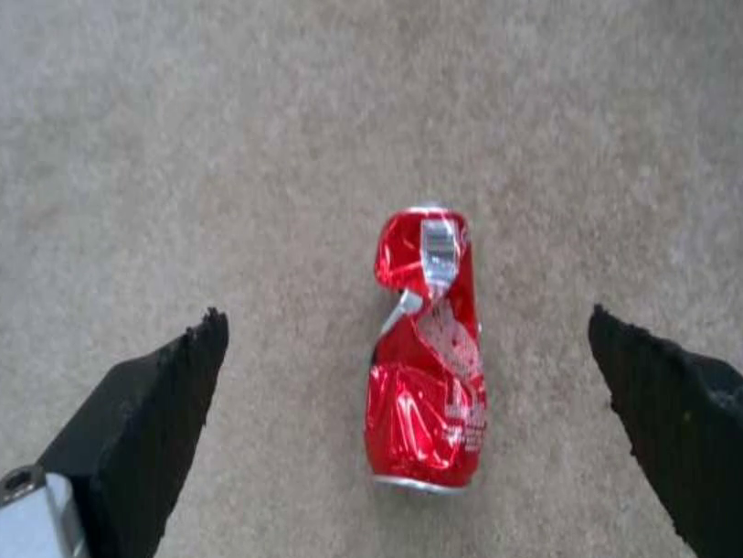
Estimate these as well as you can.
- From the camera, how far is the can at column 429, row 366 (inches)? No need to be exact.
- 9 in
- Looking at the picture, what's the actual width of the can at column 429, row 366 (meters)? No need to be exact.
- 0.06 m
